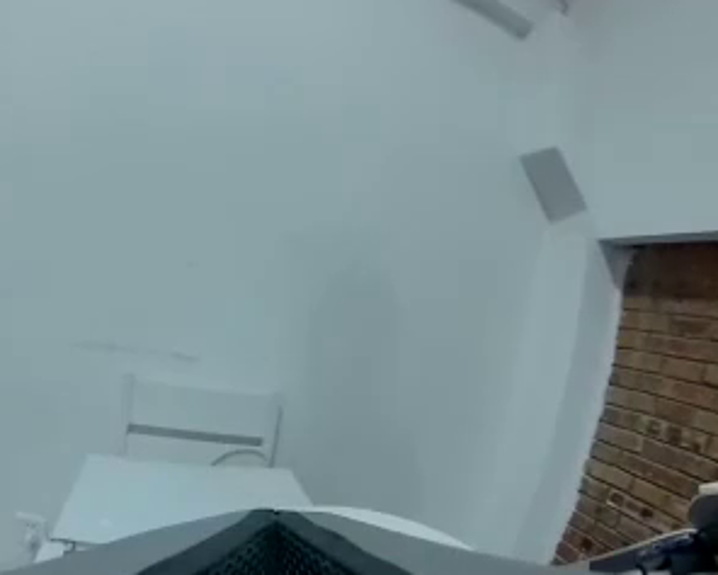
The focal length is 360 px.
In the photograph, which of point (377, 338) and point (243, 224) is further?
point (377, 338)

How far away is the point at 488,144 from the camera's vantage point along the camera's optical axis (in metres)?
1.08

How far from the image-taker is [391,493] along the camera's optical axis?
0.94 m

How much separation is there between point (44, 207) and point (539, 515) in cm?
157.1

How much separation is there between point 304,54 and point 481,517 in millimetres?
1445

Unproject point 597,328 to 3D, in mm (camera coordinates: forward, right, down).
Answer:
(1073, 735, 109)

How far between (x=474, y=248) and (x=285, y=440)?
0.72 metres

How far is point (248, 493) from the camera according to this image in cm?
59.0

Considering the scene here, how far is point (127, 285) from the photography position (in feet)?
2.19

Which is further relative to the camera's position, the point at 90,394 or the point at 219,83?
the point at 219,83

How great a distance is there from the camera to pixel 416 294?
95.9 centimetres

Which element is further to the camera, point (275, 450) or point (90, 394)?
point (275, 450)

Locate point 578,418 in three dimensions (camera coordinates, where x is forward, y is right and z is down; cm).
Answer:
(104.7, 68.7, 37.7)

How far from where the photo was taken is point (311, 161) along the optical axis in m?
0.84

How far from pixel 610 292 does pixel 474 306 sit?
47.2cm

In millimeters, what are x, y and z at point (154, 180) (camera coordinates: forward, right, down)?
(692, -425, -241)

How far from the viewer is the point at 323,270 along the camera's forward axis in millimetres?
853

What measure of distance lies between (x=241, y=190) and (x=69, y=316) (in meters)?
0.47

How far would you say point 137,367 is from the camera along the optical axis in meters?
0.67

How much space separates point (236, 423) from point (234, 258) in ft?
1.20

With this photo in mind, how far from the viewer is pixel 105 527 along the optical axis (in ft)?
1.20
